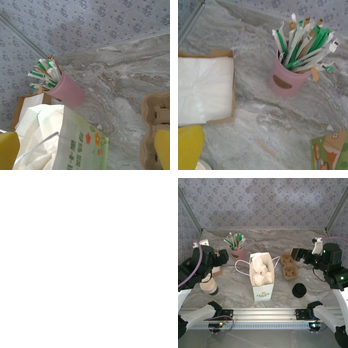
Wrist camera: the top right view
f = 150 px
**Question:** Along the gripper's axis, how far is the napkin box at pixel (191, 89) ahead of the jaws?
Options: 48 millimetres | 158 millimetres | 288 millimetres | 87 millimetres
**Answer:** 288 millimetres

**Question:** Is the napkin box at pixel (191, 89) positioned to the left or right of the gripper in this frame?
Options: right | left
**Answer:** left

